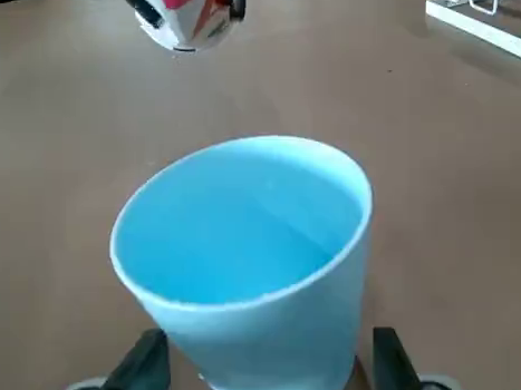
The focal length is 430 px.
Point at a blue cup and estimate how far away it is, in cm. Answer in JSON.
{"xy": [240, 246], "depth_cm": 17.0}
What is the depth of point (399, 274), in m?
0.20
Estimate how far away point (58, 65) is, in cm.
56.1
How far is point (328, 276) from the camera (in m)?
0.11
